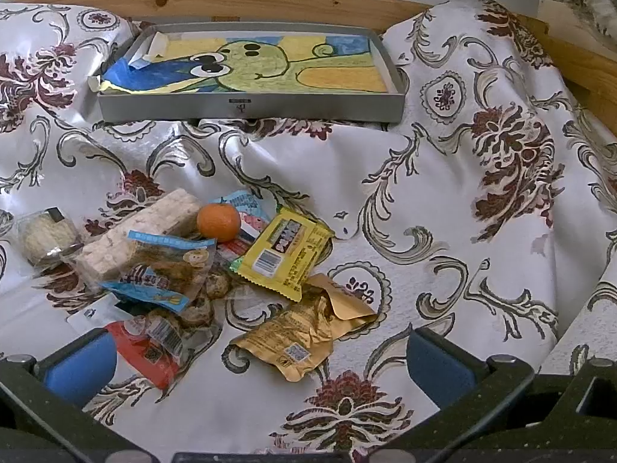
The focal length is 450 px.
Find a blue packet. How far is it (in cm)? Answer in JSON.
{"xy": [161, 273], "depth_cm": 31.2}
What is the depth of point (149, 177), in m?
0.432
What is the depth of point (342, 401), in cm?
25.6
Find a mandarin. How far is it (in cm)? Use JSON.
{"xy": [219, 222], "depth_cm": 36.3}
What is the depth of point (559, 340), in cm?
23.3
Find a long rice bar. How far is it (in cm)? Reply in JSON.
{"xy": [148, 221], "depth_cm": 38.1}
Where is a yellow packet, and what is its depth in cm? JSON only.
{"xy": [284, 258], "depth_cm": 35.6}
